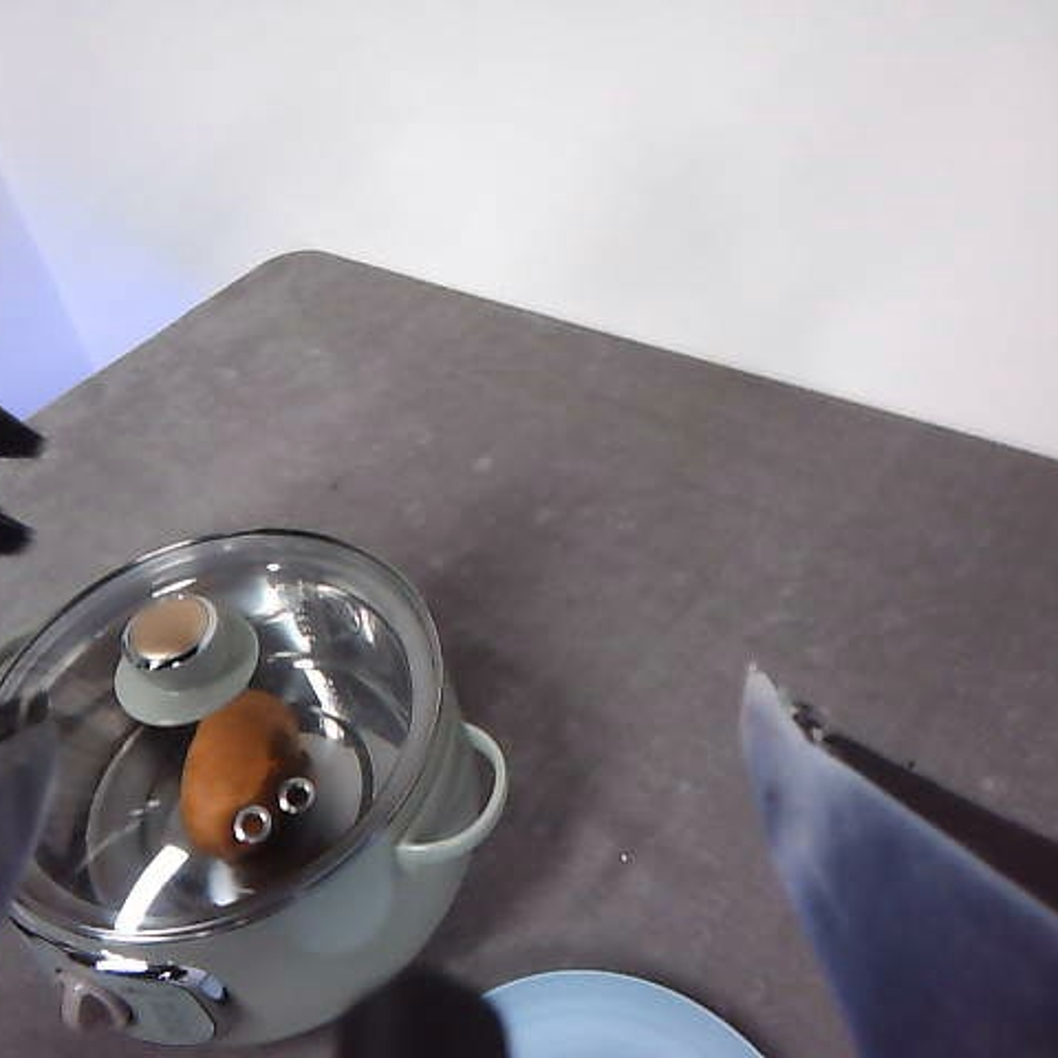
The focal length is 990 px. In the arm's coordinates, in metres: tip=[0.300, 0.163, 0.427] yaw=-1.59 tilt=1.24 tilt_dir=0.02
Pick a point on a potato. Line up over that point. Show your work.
Potato: at (239, 772)
Going straight down, the gripper lands: below the picture
Gap right in the picture ~ -0.115 m
Gap up in the picture ~ 0.216 m
Picture right, in the arm's axes = (cos(yaw), sin(yaw)) = (cos(-1.59), sin(-1.59)) = (-0.019, -1.000)
Picture up, in the arm's axes = (-sin(yaw), cos(yaw)) = (1.000, -0.019)
Move = gap right * picture right + gap up * picture up = -0.115 * (-0.019, -1.000) + 0.216 * (1.000, -0.019) = (0.218, 0.111) m
Goal = tip + move = (0.300, 0.163) + (0.218, 0.111) = (0.518, 0.274) m
Distance to move = sqrt(0.218**2 + 0.111**2) = 0.245 m
Lined up before the move (within 0.02 m)? 0.245 >= 0.02, so no
